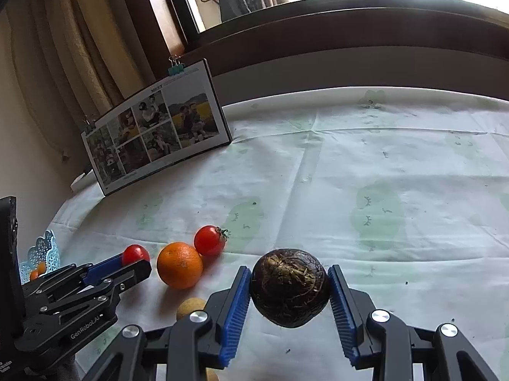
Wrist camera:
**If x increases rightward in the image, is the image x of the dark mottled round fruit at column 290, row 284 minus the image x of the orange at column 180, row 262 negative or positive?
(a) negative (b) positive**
(b) positive

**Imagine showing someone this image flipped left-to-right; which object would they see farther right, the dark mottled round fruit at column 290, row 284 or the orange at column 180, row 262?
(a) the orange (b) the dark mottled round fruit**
(a) the orange

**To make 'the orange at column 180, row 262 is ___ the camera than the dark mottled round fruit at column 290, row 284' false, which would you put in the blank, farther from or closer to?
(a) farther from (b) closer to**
(b) closer to

